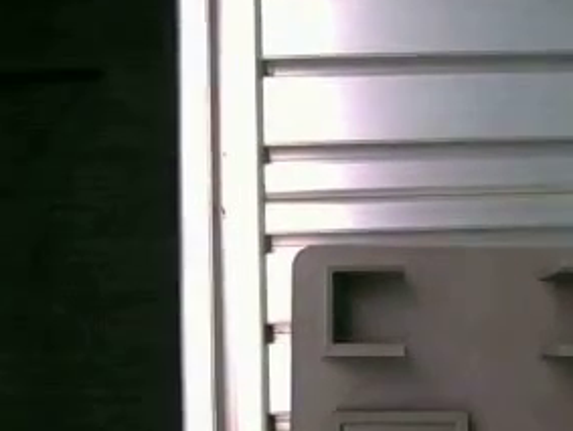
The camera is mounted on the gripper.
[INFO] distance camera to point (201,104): 372 mm
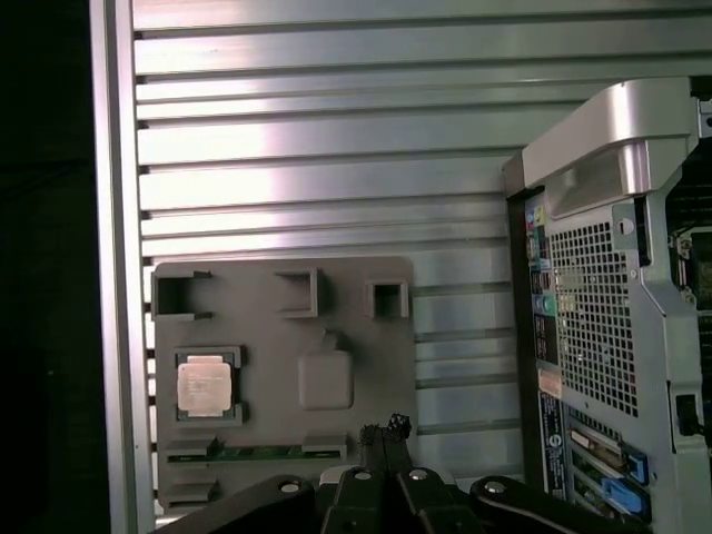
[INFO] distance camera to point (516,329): 366 mm
